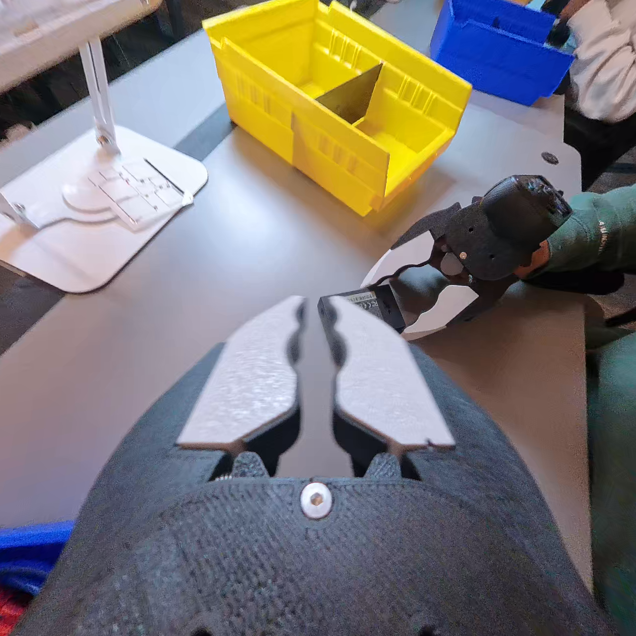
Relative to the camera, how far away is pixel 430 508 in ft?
0.160

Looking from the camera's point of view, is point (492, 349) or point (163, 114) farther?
point (163, 114)

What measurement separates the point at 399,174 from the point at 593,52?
0.814m

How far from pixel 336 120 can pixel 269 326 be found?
0.943ft

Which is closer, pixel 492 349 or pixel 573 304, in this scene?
pixel 492 349

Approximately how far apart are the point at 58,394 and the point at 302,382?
214 millimetres

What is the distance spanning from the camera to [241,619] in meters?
0.037

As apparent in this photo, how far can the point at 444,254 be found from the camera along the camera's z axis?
28.7 centimetres

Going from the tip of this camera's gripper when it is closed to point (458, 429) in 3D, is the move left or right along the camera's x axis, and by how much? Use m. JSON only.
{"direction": "right", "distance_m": 0.036}

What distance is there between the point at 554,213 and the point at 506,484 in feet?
0.557

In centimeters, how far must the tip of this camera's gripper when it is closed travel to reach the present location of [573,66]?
110.4

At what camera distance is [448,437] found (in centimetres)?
6.6

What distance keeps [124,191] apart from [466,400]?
400 millimetres

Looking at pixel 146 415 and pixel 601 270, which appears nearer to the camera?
pixel 146 415

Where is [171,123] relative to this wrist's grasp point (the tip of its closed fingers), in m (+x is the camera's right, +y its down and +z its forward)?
(-0.213, -0.276, 0.245)

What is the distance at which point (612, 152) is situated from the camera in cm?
78.6

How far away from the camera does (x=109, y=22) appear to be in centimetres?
20.6

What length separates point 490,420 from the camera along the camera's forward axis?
0.227 ft

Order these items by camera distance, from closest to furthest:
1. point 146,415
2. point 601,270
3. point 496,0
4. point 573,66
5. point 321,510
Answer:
point 321,510, point 146,415, point 601,270, point 496,0, point 573,66

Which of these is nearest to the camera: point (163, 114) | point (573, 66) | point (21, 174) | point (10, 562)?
point (10, 562)

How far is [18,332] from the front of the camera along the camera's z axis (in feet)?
0.811

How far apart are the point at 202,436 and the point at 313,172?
385mm

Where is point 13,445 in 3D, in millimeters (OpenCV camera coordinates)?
(-243, 102, 213)

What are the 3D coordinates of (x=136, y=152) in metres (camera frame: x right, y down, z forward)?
(-0.238, -0.217, 0.351)

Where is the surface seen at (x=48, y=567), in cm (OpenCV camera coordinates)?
(-17.5, 16.2, 17.3)

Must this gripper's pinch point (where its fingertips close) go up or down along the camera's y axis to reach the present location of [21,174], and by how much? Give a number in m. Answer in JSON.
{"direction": "up", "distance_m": 0.160}

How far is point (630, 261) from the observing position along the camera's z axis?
12.54 inches
